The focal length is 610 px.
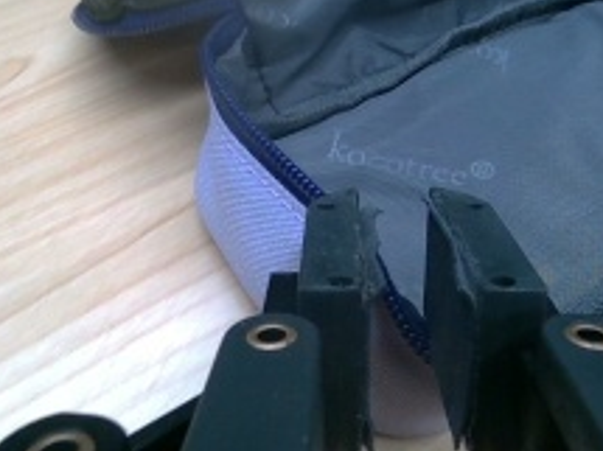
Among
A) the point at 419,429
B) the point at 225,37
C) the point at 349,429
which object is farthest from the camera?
the point at 225,37

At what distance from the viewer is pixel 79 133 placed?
0.190 m

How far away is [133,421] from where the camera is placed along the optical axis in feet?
0.426

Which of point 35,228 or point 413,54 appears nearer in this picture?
point 35,228

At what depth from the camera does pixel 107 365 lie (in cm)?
14.0

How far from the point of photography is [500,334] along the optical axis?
0.075 m

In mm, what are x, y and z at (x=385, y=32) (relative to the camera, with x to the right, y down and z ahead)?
(28, -64, 198)

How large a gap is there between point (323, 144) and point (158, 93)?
0.061 m

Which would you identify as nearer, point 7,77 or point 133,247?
point 133,247

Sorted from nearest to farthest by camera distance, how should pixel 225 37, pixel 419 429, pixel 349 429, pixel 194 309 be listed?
1. pixel 349 429
2. pixel 419 429
3. pixel 194 309
4. pixel 225 37

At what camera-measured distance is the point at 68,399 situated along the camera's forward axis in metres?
0.136

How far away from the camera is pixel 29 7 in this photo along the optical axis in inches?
9.34

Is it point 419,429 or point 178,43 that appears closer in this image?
point 419,429

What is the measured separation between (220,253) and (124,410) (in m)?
0.044

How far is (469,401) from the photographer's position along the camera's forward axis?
0.078 meters

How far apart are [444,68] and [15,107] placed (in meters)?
0.140

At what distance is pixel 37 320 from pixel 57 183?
4.5 centimetres

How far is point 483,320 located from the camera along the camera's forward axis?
75mm

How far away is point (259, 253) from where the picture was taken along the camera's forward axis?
4.71 inches

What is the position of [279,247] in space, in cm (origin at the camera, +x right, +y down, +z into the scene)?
(-0.4, 0.4, 11.3)

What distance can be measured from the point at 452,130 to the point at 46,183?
0.119 meters

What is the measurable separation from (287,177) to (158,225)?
64mm

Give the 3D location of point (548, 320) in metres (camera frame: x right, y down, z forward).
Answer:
(0.030, 0.012, 0.073)
